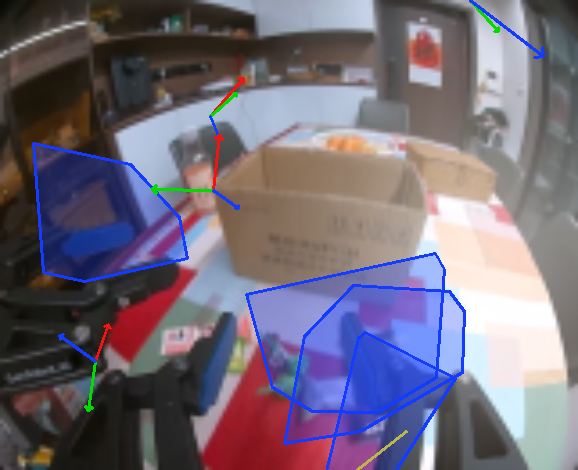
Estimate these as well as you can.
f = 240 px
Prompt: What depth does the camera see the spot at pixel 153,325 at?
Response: 28.0 centimeters

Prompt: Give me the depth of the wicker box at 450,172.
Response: 48.4 centimeters

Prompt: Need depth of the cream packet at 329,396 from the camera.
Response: 17.8 centimeters

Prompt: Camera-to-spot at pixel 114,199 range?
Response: 94.1 centimeters

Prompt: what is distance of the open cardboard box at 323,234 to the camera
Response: 24.1 centimeters

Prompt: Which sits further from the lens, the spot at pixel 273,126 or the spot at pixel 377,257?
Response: The spot at pixel 273,126

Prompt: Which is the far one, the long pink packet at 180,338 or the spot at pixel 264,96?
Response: The spot at pixel 264,96

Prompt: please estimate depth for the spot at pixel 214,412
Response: 18.9 centimeters

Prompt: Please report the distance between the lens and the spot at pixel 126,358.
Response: 23.4 centimeters

